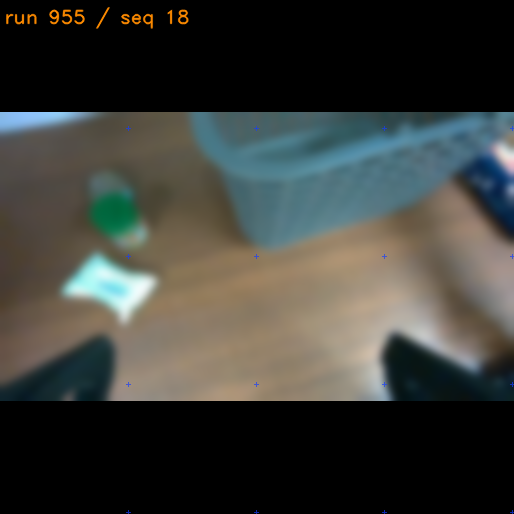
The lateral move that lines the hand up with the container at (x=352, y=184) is 113 mm to the right.
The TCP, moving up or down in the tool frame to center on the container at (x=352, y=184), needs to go 13 mm up.
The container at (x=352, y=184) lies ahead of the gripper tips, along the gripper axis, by 245 mm.
